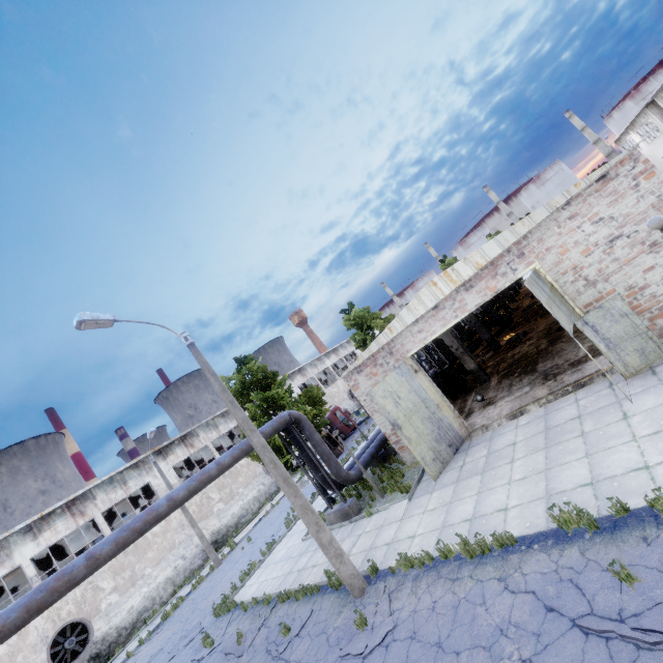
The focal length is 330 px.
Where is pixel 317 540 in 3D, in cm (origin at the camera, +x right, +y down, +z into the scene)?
(-38, 575, 912)

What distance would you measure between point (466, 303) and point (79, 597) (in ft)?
95.2

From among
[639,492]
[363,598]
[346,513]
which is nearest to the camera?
[639,492]

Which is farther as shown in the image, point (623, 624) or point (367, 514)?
point (367, 514)

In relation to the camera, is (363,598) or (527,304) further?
(527,304)

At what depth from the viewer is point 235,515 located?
29.6 m

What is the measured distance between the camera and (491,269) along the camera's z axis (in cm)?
1138

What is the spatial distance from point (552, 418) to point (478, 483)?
3.12 meters

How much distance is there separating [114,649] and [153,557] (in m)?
4.91

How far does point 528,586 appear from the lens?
19.1ft

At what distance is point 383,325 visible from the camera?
28.6 m

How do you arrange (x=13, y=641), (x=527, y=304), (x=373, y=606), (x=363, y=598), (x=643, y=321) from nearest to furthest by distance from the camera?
1. (x=373, y=606)
2. (x=363, y=598)
3. (x=643, y=321)
4. (x=13, y=641)
5. (x=527, y=304)

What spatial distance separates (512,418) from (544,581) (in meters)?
7.11

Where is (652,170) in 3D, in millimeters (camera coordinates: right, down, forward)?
(8508, -4275, 8797)

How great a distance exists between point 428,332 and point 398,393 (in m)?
2.69

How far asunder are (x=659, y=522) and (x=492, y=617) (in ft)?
10.3

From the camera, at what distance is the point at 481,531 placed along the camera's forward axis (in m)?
7.92

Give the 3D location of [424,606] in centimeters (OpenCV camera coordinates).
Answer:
(198, 587, 707)

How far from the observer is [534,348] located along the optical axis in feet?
57.3

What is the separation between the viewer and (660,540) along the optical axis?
5043mm

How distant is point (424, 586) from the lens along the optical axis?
24.9 feet

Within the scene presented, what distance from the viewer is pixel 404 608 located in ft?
24.3

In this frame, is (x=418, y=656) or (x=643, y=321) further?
(x=643, y=321)
